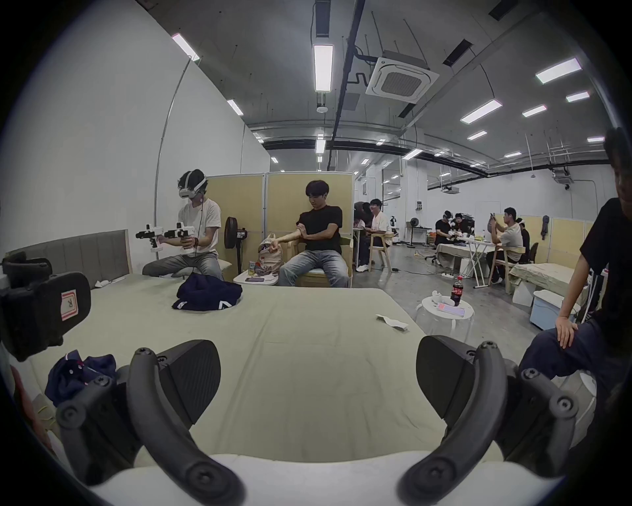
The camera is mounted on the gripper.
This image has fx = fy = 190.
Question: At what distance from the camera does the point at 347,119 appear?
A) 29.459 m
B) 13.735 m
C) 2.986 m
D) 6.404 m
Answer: D

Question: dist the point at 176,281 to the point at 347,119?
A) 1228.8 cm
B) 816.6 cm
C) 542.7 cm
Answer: B

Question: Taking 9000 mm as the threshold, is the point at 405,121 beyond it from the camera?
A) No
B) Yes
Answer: A

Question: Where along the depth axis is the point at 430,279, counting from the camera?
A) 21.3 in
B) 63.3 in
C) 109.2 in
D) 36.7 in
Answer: C

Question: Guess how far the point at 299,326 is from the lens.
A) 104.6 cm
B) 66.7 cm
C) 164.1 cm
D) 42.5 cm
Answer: B

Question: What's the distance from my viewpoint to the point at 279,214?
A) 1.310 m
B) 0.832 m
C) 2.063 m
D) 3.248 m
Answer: C

